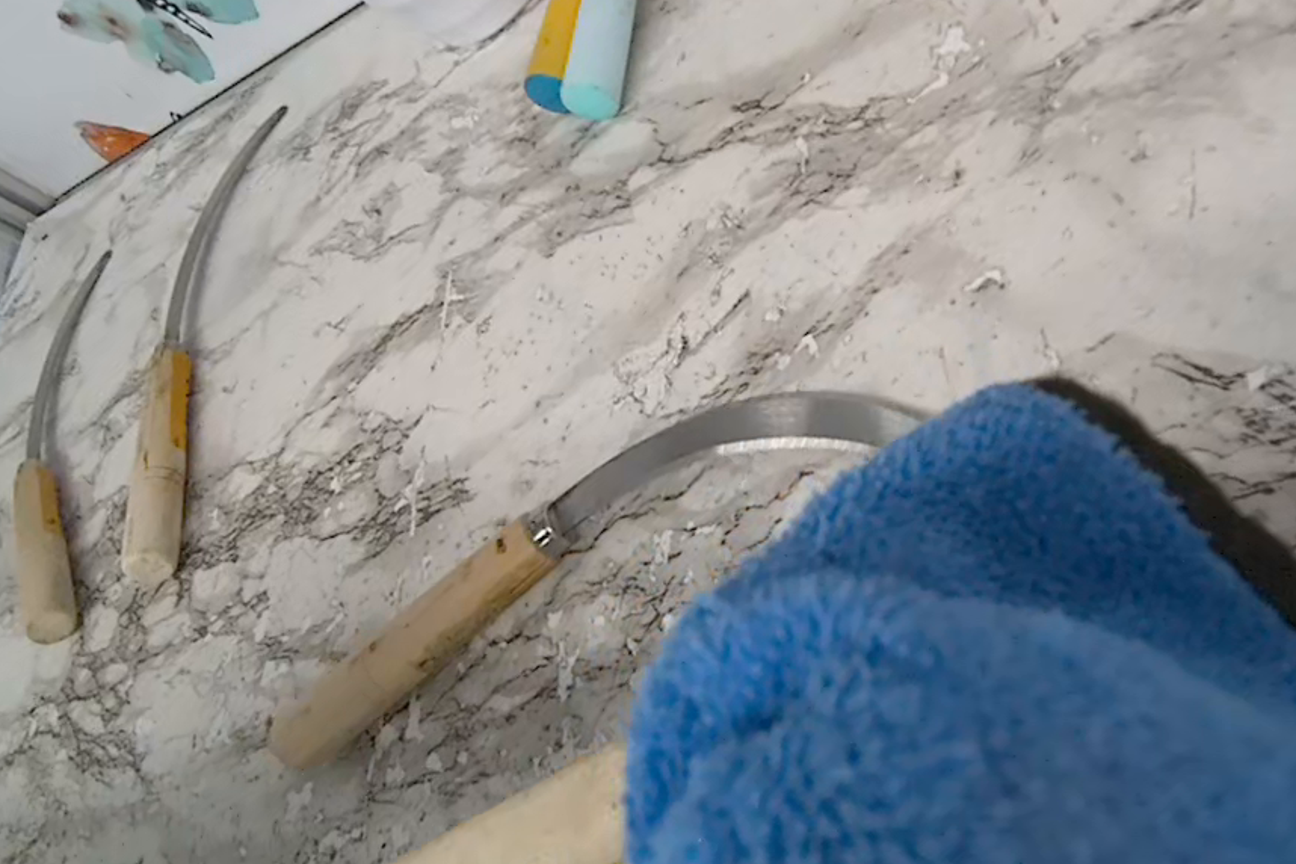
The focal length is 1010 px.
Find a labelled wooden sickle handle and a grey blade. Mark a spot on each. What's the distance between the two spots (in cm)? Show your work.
Labelled wooden sickle handle: pixel (366, 688), depth ≈ 35.6 cm
Grey blade: pixel (808, 417), depth ≈ 32.2 cm
Offset in the image plane ≈ 17.7 cm
Depth offset = 35.6 − 32.2 = 3.4 cm
Total distance = √(offset in the image plane² + depth offset²) = √(17.7² + 3.4²) = 18.0 cm
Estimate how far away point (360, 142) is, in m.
0.55
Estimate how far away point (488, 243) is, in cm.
45.1
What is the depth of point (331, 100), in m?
0.59
